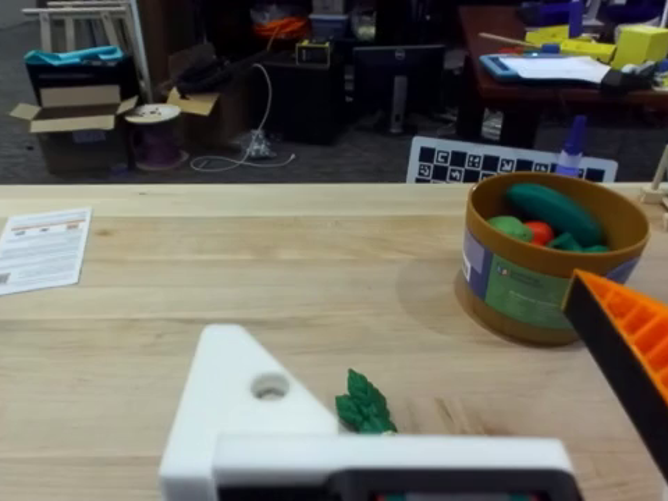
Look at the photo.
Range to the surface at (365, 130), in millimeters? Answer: 3439 mm
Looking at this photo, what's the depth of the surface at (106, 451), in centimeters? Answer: 33.0 cm
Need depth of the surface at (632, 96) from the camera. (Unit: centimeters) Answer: 138.9 cm
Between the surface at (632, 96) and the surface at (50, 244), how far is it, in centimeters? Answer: 146.2 cm
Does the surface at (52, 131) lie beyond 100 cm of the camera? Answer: Yes
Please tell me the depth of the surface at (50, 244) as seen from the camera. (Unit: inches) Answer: 21.7 in
